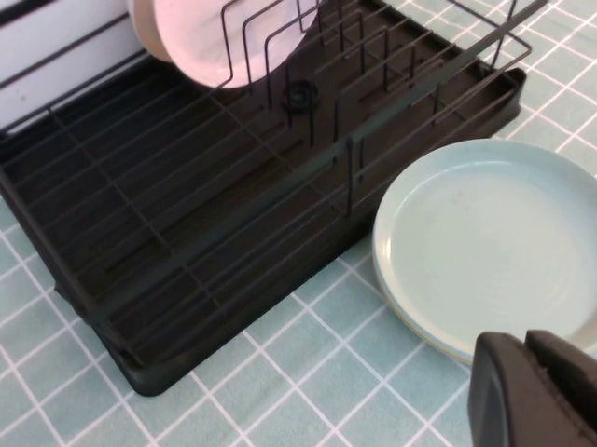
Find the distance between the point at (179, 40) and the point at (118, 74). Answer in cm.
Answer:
12.5 cm
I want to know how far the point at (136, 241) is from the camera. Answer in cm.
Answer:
48.2 cm
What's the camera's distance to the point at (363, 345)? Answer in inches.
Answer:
16.5 in
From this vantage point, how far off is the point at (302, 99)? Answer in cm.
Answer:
55.4 cm
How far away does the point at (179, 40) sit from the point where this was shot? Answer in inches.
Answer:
19.3 in
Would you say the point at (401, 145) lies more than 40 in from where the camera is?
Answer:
no
